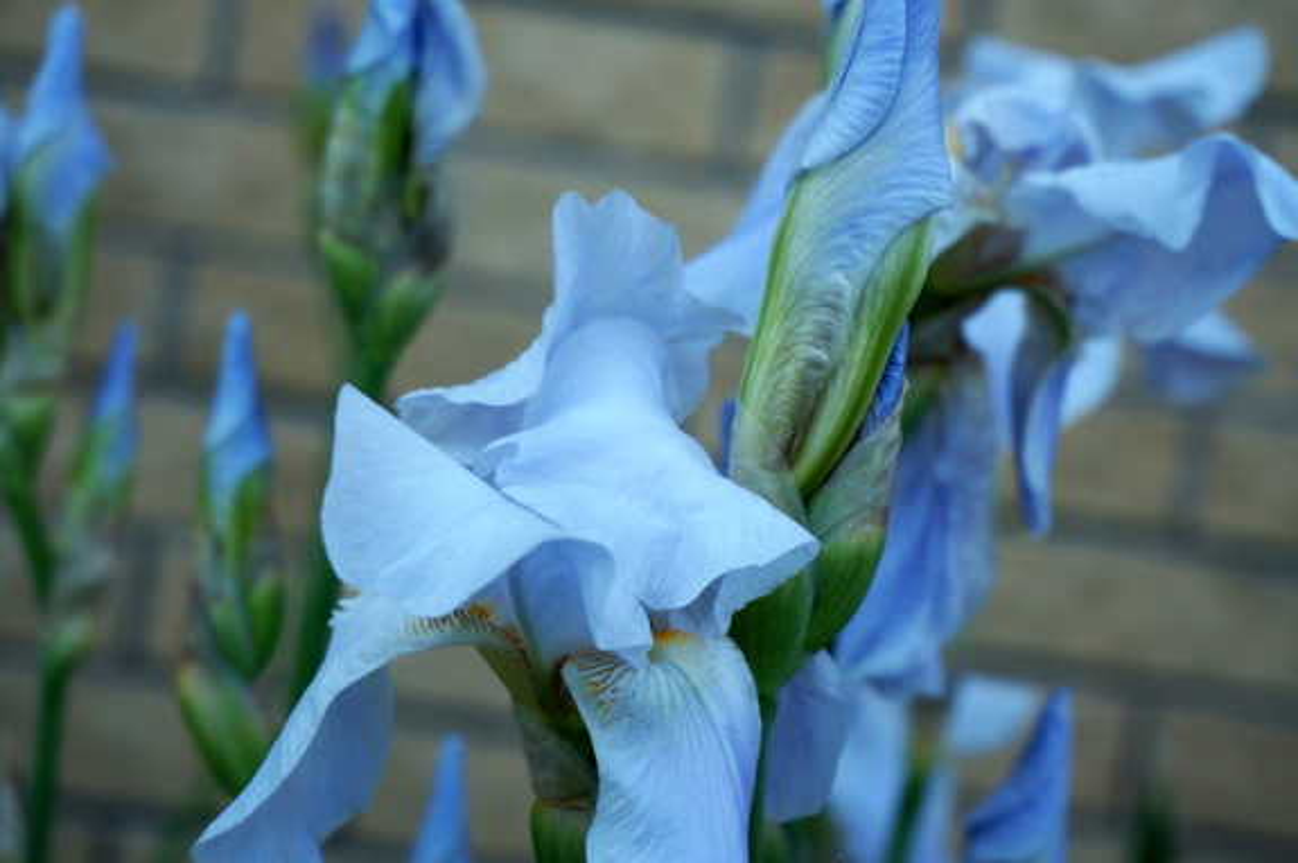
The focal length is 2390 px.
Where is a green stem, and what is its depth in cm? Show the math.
Location: (321, 556)
Opposite edges: (290, 705), (362, 349)
Size in the image = sqrt((362 - 290)**2 + (705 - 349)**2) = 363 px
Real size ~ 8.9 cm
Depth = focal length * real size / size in the image = 2390 * 8.9 / 363 = 58.6 cm
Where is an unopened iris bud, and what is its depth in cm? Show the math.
Location: (235, 443)
Opposite edges: (235, 556), (240, 312)
Size in the image = sqrt((240 - 235)**2 + (556 - 312)**2) = 244 px
Real size ~ 6.0 cm
Depth = focal length * real size / size in the image = 2390 * 6.0 / 244 = 58.8 cm
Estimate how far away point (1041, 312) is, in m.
0.576
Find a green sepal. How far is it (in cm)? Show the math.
Location: (861, 355)
Opposite edges: (802, 493), (928, 218)
Size in the image = sqrt((928 - 802)**2 + (493 - 218)**2) = 302 px
Real size ~ 5.7 cm
Depth = focal length * real size / size in the image = 2390 * 5.7 / 302 = 45.1 cm
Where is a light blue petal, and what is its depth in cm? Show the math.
Location: (588, 292)
Opposite edges: (430, 437), (678, 251)
Size in the image = sqrt((678 - 430)**2 + (437 - 251)**2) = 310 px
Real size ~ 5.9 cm
Depth = focal length * real size / size in the image = 2390 * 5.9 / 310 = 45.5 cm
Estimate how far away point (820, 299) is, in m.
0.451
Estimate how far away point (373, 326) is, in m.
0.617
